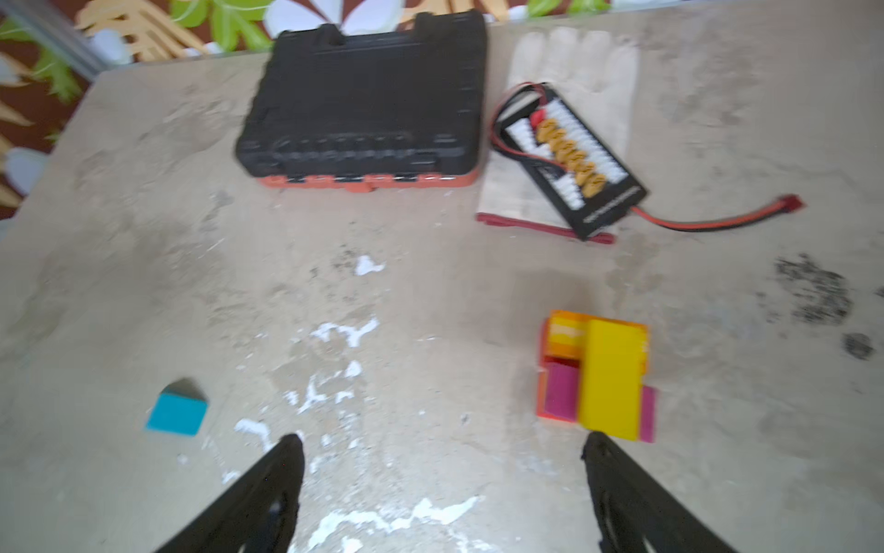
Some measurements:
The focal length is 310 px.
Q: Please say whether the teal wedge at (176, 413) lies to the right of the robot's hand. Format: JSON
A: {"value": false}
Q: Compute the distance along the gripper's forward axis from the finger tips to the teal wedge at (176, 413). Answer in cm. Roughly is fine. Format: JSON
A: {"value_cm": 15}
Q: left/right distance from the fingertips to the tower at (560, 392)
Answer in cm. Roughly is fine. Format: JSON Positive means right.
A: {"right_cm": 8}
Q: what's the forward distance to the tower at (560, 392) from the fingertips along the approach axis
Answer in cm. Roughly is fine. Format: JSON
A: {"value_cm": 8}
